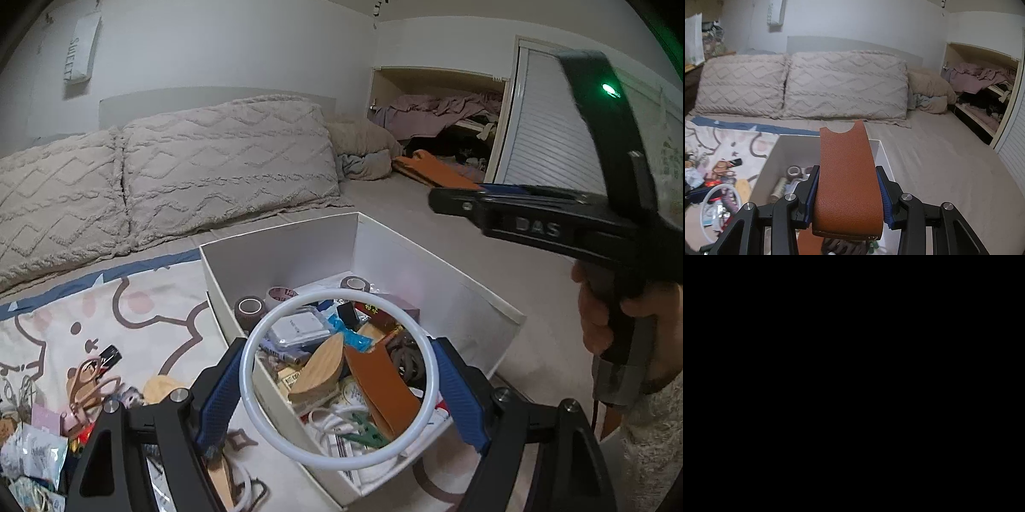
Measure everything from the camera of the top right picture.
Q: how wide would u say the brown leather case near x=848, y=182 is
Report lengths in cm.
A: Roughly 4.2 centimeters
Q: What's the distance to the brown leather case near x=848, y=182 from the camera position (cm)?
A: Roughly 9.6 centimeters
